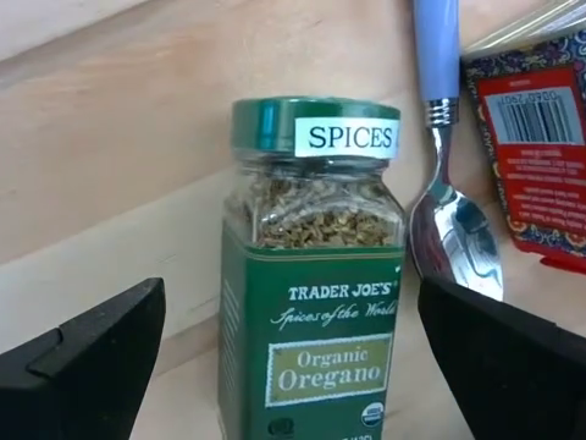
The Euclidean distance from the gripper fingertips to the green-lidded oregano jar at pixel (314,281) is 21 mm.
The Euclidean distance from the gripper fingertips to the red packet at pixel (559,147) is 90 mm.
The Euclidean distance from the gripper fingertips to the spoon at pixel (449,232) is 63 mm.
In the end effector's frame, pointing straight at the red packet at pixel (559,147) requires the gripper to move up.
